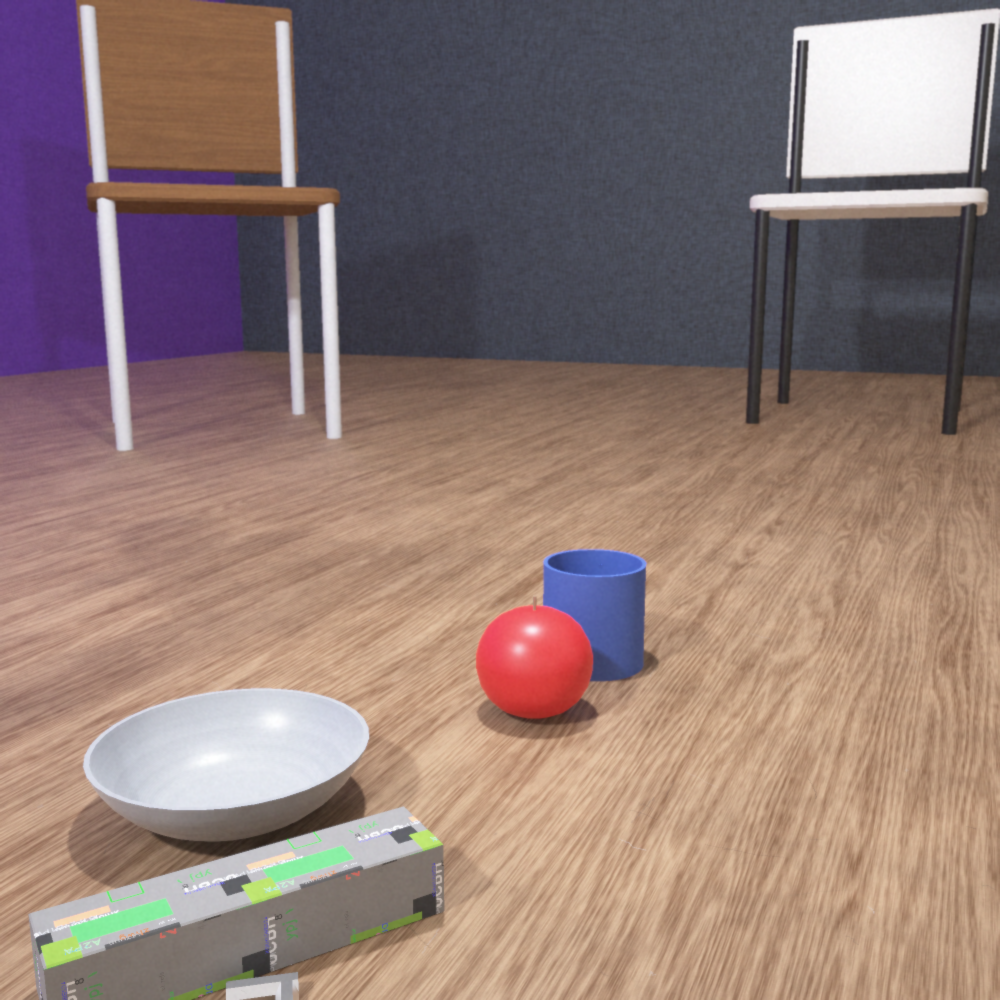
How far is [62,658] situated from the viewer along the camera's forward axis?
0.857 meters

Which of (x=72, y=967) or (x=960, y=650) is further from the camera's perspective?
(x=960, y=650)

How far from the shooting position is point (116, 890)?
18.44 inches

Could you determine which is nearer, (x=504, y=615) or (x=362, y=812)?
(x=362, y=812)

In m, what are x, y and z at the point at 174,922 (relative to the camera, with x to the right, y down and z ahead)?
(-0.138, 0.179, 0.445)

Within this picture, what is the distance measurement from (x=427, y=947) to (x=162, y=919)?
12.1 centimetres

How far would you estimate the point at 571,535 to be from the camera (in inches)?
49.50

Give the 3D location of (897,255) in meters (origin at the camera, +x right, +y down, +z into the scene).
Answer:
(1.221, -0.751, 3.221)

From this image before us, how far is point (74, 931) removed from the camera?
439 millimetres

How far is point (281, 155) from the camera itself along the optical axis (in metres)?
2.242

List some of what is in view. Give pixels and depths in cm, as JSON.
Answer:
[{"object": "box", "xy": [240, 913], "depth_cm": 45.7}]

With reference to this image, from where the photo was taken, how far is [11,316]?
3250 millimetres

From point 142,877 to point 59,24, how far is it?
11.397 feet

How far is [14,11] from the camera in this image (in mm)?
3167

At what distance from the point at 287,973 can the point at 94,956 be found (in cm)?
8.1

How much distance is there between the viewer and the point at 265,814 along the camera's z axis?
1.787 feet

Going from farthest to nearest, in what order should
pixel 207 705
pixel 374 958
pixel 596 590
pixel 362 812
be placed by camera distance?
pixel 596 590
pixel 207 705
pixel 362 812
pixel 374 958

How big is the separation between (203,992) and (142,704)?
34.3 centimetres
